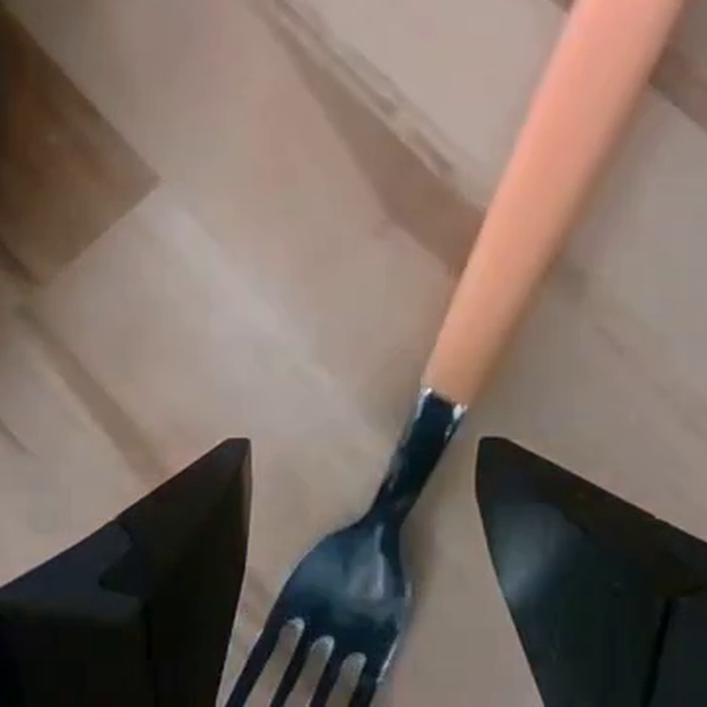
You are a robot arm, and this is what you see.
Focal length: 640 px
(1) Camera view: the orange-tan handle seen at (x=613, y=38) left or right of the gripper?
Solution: Right
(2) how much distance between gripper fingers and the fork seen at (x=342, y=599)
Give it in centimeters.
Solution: Roughly 2.3 centimeters
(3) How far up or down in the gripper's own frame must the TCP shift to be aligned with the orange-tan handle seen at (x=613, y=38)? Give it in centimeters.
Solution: Up 6.9 centimeters
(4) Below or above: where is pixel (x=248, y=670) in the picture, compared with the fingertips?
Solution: Below
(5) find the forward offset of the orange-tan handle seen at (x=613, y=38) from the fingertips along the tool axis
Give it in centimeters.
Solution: Roughly 1.3 centimeters
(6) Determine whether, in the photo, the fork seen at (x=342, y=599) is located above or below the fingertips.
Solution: Below
